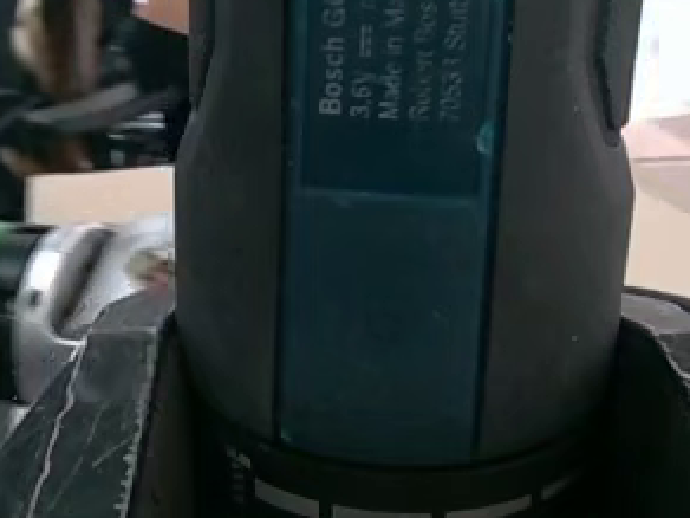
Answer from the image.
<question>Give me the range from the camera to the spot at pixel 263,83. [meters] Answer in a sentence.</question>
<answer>From the viewpoint of this photo, the spot at pixel 263,83 is 0.065 metres away.</answer>
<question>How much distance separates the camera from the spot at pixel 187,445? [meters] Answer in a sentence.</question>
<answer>The distance from the camera to the spot at pixel 187,445 comes out to 0.081 metres.</answer>
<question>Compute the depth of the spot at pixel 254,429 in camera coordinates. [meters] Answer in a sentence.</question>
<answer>The z-distance from the camera to the spot at pixel 254,429 is 0.075 metres.</answer>
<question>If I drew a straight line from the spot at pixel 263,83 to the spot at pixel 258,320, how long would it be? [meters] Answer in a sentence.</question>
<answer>As the crow flies, the spot at pixel 263,83 to the spot at pixel 258,320 is 0.018 metres.</answer>
